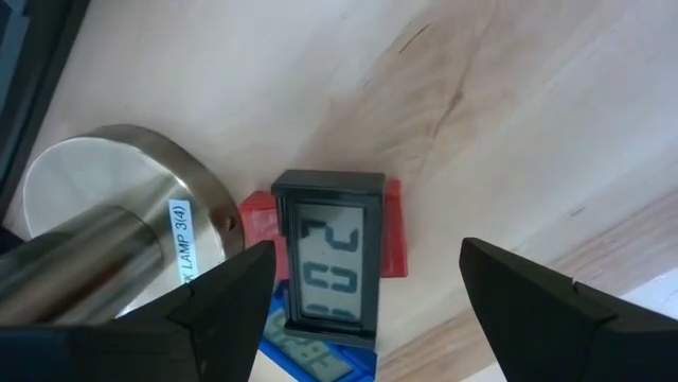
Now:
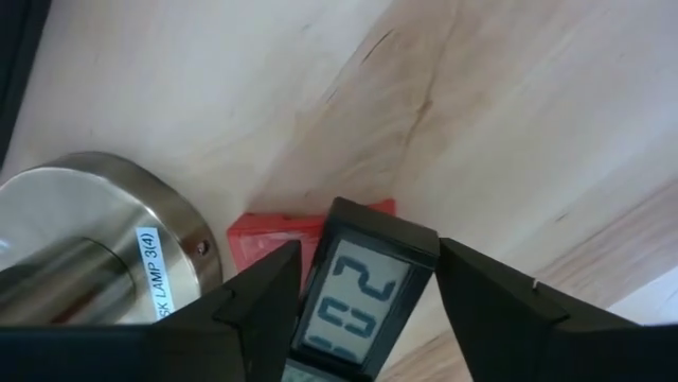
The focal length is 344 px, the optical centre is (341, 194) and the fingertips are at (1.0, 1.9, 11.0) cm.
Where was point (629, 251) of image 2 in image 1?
[639, 248]
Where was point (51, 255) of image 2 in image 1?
[84, 223]
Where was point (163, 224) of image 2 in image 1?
[194, 197]
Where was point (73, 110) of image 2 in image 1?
[110, 84]
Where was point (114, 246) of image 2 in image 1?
[145, 216]
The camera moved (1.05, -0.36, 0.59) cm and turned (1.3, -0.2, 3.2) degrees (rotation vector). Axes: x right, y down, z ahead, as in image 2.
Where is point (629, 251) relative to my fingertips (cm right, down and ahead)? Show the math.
Match in image 1: (639, 248)
Lens distortion: small
Corrected for the turn = (639, 248) rotated by (-1.3, 0.2, -3.2) degrees = (645, 239)
Parallax in x = 645 - 629 = 16 px
Pixels from centre = 645 - 341 = 304 px
Depth = (focal length × move right - pixels from centre × move ahead) / parallax = (344 × 1.05 - 304 × 0.59) / 16 = (361.2 - 179.36) / 16 = 181.84 / 16 = 11.4 cm
Right of the camera ≈ 9.7 cm
Down from the camera ≈ 1.9 cm
Offset = (right, down, depth) - fingertips = (9.7, 1.9, 11.4) - (1.0, 1.9, 11.0) = (8.7, 0.0, 0.4) cm
Between the fingers? no
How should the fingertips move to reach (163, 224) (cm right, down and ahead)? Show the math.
Match in image 1: (194, 197)
Lens distortion: small
Corrected for the turn = (194, 197) rotated by (-1.3, 0.2, -3.2) degrees = (196, 213)
Parallax in x = 196 - 163 = 33 px
Pixels from centre = 196 - 341 = -145 px
Depth = (focal length × move right - pixels from centre × move ahead) / parallax = (344 × 1.05 - (-145) × 0.59) / 33 = (361.2 - (-85.55)) / 33 = 446.75 / 33 = 13.5 cm
Right of the camera = (x - centre x) × depth / focal length = (163 - 341) × 13.5 / 344 = -7.0 cm
Down from the camera = (y - centre y) × depth / focal length = (224 - 194) × 13.5 / 344 = 1.2 cm
Offset = (right, down, depth) - fingertips = (-7.0, 1.2, 13.5) - (1.0, 1.9, 11.0) = (-8.0, -0.7, 2.5) cm
Between the fingers? no
